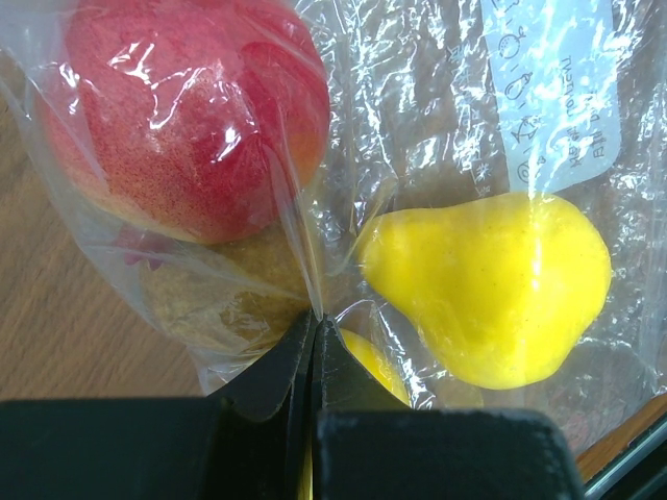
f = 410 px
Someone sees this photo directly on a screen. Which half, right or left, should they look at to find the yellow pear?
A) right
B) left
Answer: A)
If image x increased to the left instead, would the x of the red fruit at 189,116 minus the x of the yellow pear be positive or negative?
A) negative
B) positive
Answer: B)
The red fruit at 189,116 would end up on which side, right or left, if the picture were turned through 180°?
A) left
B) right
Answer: B)
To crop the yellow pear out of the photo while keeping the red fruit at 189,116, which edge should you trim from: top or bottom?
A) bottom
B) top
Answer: A)
